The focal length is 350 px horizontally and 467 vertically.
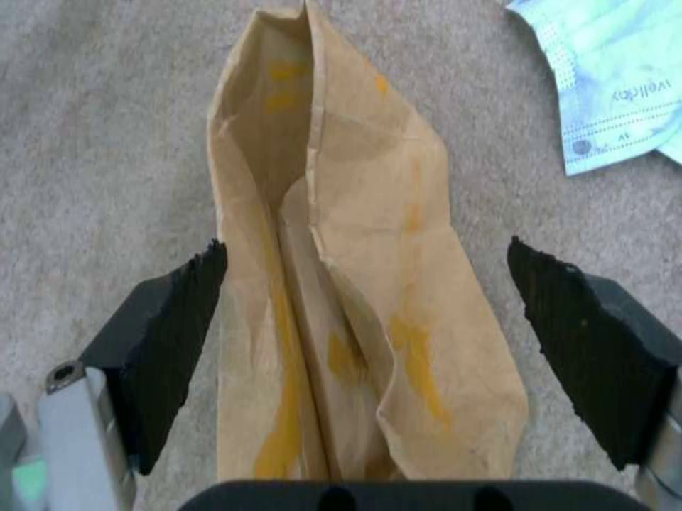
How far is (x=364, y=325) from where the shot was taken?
0.15 metres

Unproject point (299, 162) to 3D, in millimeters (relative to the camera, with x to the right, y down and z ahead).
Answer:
(-23, -39, 190)

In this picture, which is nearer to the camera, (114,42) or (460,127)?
(460,127)

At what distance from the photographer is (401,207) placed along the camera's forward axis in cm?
17.4

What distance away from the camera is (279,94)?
0.16 meters

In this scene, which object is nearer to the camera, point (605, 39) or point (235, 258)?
point (235, 258)

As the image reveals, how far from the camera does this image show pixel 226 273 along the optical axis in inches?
4.85

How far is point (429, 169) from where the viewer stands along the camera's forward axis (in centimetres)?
17.7

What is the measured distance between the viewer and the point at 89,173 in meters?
0.23

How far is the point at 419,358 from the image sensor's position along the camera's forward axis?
0.15m

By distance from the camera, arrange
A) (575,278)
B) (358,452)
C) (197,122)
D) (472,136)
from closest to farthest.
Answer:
(575,278), (358,452), (472,136), (197,122)

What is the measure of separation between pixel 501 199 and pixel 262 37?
13.2 cm

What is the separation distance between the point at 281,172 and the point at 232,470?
11.3 cm

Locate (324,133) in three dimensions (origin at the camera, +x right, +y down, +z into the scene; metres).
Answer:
(-0.007, -0.039, 0.147)

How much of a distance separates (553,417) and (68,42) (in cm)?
36.9

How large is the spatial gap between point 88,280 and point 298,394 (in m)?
0.16

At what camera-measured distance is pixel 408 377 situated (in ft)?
0.47

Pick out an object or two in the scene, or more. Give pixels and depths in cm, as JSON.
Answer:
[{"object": "brown cardboard scrap", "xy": [341, 284], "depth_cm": 15.6}]
